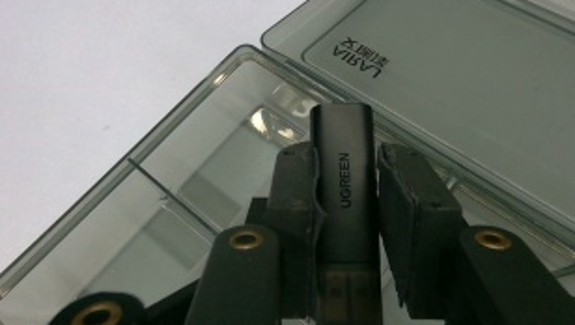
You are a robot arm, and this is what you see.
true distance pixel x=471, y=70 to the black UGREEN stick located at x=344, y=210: 14.1 centimeters
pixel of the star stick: can't see any star stick
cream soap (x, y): cream soap not found
